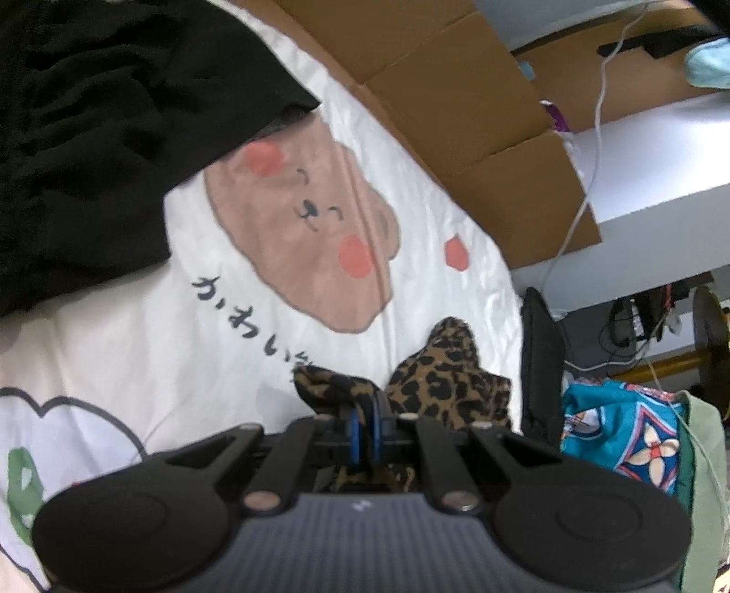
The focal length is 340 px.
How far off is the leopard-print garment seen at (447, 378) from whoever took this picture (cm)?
24.6

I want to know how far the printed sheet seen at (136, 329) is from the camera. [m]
0.133

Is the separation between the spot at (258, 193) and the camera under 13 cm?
no

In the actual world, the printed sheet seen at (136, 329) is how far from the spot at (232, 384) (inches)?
2.3

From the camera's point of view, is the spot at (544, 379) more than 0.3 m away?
yes

